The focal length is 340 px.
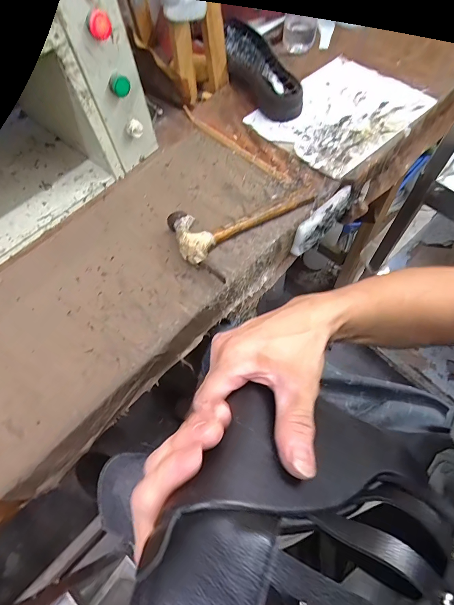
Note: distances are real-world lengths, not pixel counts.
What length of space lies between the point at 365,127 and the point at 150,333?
53.0cm

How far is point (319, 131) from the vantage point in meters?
0.613

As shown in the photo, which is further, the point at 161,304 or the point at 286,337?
the point at 161,304

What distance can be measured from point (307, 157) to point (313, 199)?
4.00 inches

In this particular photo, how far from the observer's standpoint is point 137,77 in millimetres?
526

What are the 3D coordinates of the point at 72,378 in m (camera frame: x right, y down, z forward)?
(-0.205, 0.101, 0.445)

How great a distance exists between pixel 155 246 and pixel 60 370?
0.227m

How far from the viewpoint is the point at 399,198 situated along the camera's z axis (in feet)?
4.264

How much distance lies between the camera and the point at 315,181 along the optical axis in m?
0.554

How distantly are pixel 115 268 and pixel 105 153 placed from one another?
0.203m

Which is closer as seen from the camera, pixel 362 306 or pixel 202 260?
pixel 362 306

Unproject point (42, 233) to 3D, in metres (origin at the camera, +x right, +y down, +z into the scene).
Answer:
(-0.304, -0.115, 0.553)

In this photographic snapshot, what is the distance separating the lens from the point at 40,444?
405 millimetres

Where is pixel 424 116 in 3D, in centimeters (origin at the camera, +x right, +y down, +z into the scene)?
(35.6, -33.5, 60.6)

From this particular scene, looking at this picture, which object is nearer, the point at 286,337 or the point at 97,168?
the point at 286,337

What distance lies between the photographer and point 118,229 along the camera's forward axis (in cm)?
55.4

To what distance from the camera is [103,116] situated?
0.521m

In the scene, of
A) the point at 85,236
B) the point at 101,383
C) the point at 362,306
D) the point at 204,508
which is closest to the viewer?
the point at 204,508

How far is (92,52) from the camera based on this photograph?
17.93 inches

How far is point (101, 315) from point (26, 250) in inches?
7.34

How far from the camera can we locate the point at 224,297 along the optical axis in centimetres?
51.0

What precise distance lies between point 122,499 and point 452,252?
80.8 centimetres

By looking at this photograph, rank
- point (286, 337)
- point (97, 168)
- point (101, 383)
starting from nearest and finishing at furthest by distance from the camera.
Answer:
point (286, 337) < point (101, 383) < point (97, 168)
